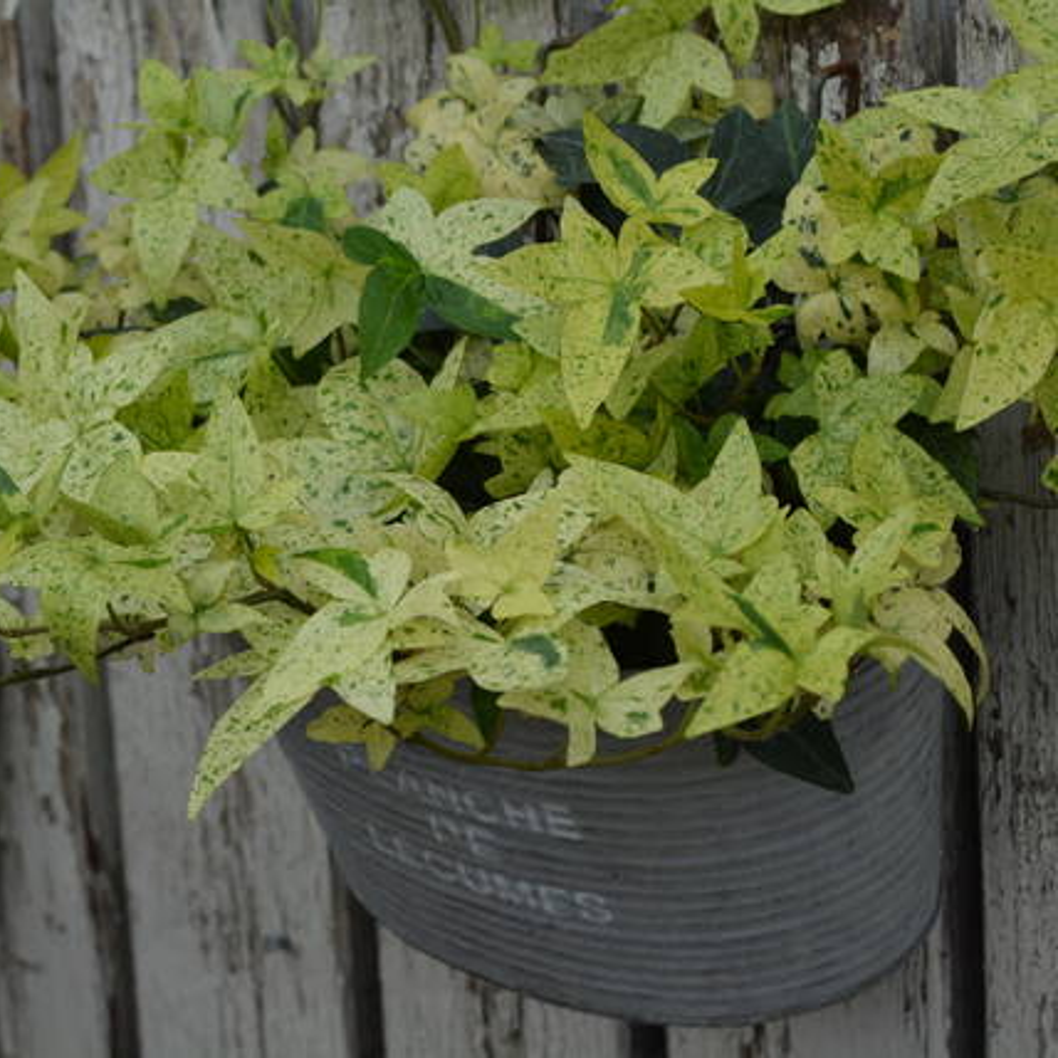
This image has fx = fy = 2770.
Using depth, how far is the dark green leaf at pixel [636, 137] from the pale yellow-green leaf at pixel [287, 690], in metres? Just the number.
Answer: 0.290
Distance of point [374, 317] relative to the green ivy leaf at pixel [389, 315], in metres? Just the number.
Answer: 0.005
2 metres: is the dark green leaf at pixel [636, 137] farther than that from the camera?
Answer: no
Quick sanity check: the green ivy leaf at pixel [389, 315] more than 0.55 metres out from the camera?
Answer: yes
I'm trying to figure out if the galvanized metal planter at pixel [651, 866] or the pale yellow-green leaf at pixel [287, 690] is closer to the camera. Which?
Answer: pale yellow-green leaf
